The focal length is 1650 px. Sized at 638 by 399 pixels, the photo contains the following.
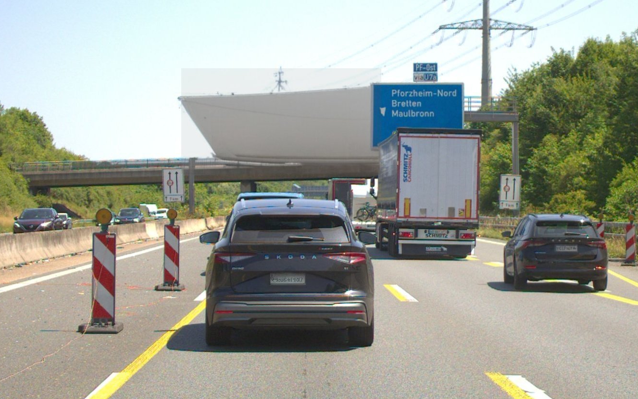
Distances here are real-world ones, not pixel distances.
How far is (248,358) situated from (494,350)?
9.21ft

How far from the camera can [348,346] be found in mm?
18046

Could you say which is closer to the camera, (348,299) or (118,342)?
(348,299)

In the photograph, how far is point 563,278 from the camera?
101 ft

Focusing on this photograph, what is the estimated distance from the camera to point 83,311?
23517 millimetres

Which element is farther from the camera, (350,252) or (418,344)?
(418,344)

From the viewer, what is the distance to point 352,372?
594 inches

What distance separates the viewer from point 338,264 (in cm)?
1671

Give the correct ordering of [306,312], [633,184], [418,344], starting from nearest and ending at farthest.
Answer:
1. [306,312]
2. [418,344]
3. [633,184]

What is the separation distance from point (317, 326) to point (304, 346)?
1315 mm

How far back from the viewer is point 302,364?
1597 centimetres

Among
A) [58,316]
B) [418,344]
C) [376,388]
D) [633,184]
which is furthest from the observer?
[633,184]

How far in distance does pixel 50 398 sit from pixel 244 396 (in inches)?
61.0

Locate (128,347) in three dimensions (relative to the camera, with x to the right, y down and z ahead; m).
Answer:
(-2.04, 1.58, 17.70)

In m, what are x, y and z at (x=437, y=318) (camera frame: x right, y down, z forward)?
(1.63, 1.63, 22.61)

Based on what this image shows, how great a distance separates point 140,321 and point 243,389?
8.05m

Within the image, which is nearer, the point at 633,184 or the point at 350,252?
the point at 350,252

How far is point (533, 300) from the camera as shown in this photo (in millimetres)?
27562

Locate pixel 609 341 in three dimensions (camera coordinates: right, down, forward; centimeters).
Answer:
(338, 164, 1908)

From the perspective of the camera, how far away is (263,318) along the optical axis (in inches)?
652

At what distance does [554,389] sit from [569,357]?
3.29m

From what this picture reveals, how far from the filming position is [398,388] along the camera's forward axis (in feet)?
45.3

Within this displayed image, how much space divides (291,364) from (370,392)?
2529 millimetres
